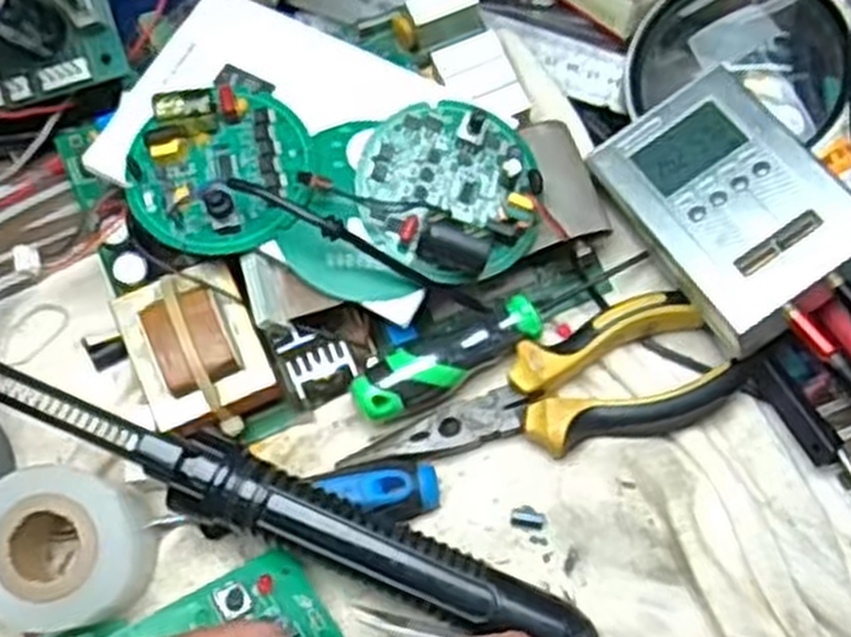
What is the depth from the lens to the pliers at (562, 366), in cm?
39.8
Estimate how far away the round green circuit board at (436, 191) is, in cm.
39.9
